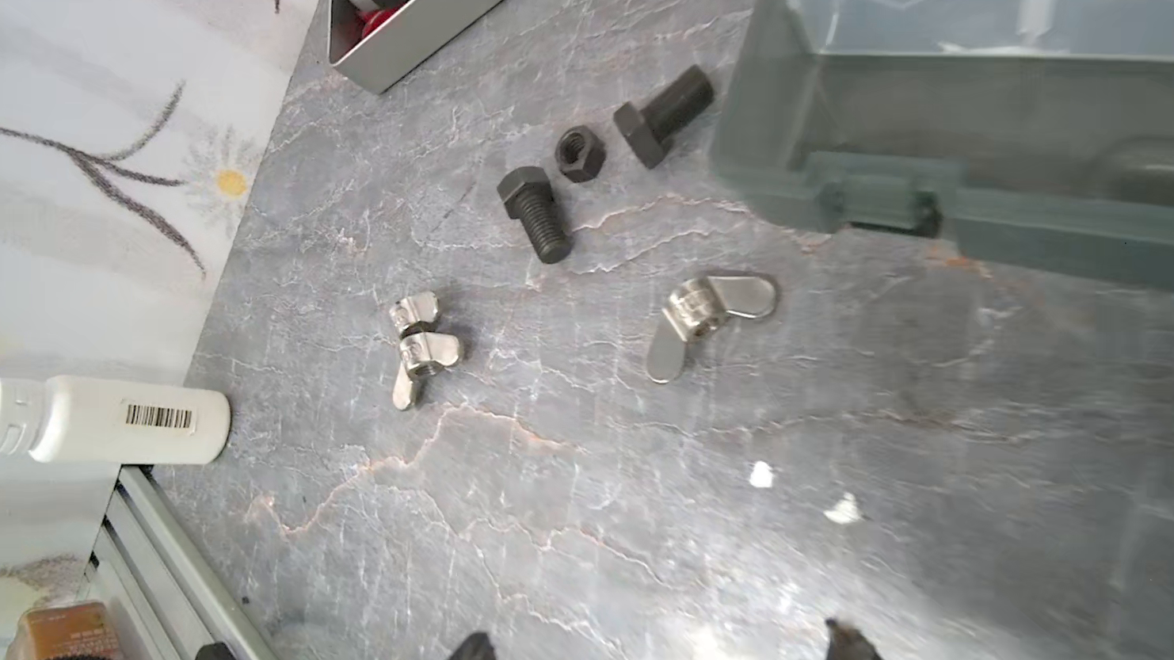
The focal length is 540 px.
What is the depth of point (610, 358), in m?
0.232
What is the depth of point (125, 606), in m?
0.405
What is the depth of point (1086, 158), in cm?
16.0
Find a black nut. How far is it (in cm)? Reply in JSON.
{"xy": [578, 150], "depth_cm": 25.8}
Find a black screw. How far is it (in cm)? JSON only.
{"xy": [652, 123], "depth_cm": 22.2}
